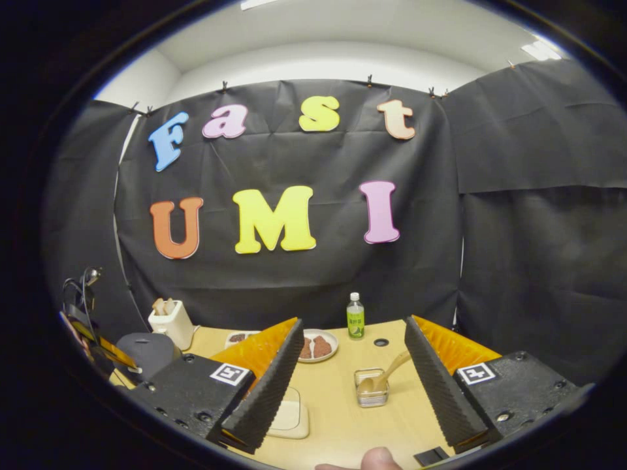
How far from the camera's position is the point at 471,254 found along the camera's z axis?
810 millimetres

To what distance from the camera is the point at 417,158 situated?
88.7 centimetres

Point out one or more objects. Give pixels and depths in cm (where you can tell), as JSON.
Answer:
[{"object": "wire chopstick holder", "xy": [371, 390]}, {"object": "wooden spoon", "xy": [392, 367], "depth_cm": 34.3}]

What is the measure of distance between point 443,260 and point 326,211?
0.642 metres

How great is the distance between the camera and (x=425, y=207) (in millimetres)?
897

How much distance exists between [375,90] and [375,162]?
579 mm

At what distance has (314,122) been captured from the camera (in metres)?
0.890

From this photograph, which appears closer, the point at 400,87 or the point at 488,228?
the point at 488,228

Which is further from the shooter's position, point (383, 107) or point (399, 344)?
point (383, 107)

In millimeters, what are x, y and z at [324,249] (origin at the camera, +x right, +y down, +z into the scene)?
(48, 68, 892)

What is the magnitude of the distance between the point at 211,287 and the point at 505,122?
1.605 metres

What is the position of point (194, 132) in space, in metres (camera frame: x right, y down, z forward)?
(-0.644, -0.585, 0.818)

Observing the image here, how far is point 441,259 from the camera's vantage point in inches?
34.90

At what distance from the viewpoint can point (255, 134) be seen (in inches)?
34.14

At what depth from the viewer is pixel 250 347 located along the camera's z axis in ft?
0.324

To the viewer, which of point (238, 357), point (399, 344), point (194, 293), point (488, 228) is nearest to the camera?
point (238, 357)

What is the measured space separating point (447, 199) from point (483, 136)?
450 millimetres

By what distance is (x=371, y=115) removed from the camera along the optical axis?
910 millimetres
